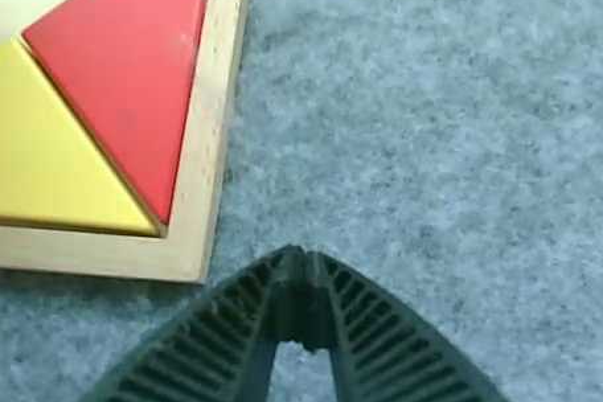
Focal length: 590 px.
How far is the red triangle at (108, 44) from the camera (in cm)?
16.0
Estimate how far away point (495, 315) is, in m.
0.144
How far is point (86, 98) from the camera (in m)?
0.153
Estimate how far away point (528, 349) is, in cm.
14.1
